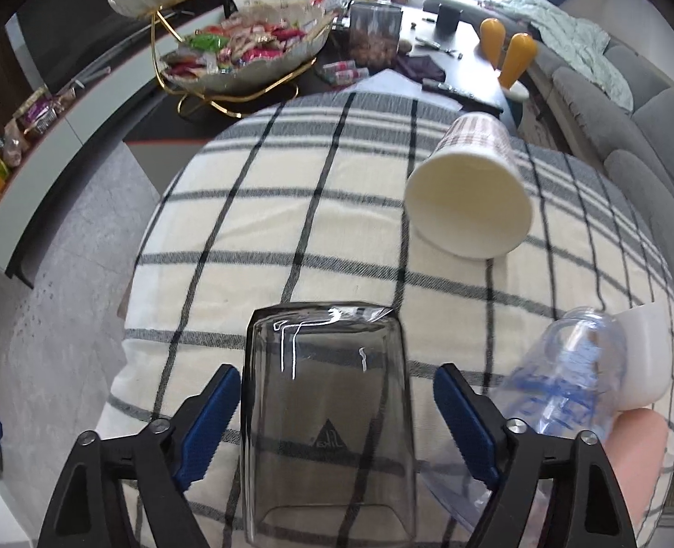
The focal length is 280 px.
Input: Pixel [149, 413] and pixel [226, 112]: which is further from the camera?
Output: pixel [226, 112]
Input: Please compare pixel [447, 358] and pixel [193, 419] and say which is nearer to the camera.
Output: pixel [193, 419]
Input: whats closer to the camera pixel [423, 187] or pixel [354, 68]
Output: pixel [423, 187]
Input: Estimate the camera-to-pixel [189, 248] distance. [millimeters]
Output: about 169 mm
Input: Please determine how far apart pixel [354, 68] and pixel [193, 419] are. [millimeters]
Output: about 554 mm
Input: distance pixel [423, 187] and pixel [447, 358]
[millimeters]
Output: about 93 mm
